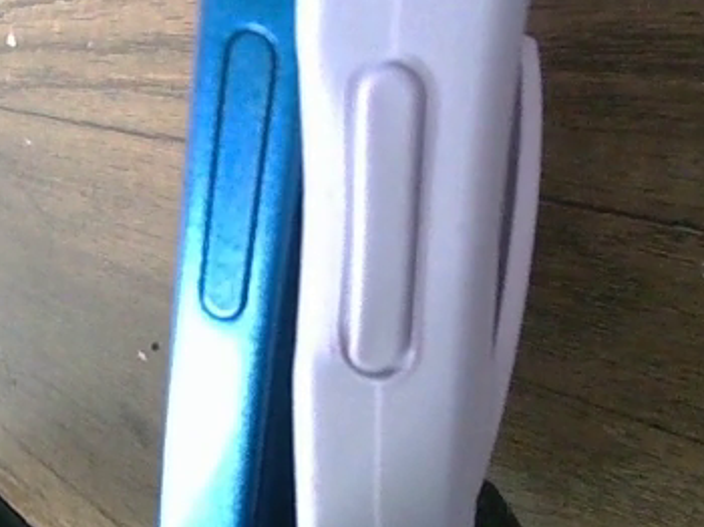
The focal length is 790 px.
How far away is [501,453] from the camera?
0.134 meters

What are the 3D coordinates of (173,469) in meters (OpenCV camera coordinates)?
(-0.014, 0.016, 0.062)

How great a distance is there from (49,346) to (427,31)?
25.8 centimetres

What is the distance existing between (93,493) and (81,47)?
6.16 inches

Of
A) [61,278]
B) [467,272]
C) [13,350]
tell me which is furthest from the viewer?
[13,350]

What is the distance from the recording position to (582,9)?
0.103m

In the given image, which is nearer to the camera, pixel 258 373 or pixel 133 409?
pixel 258 373

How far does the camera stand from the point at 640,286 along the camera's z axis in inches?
4.21

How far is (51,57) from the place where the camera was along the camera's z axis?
0.730 ft

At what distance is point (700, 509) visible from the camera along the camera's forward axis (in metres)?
0.109

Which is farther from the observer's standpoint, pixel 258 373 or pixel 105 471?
pixel 105 471

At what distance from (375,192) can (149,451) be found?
209mm

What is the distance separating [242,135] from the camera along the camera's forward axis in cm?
5.5

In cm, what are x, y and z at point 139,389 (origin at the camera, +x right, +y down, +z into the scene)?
(-6.1, 3.6, 23.3)

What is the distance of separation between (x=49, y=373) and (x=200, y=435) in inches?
9.58

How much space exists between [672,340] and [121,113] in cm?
14.8

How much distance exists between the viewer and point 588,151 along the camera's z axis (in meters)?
0.108

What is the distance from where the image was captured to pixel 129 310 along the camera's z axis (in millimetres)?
225

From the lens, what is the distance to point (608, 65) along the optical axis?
10.2 centimetres

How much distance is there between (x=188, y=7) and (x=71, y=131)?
0.073 metres

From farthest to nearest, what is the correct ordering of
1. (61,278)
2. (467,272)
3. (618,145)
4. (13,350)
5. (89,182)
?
(13,350), (61,278), (89,182), (618,145), (467,272)

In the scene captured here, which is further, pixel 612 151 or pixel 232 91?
pixel 612 151

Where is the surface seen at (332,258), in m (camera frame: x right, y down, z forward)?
(-0.001, 0.000, 0.051)
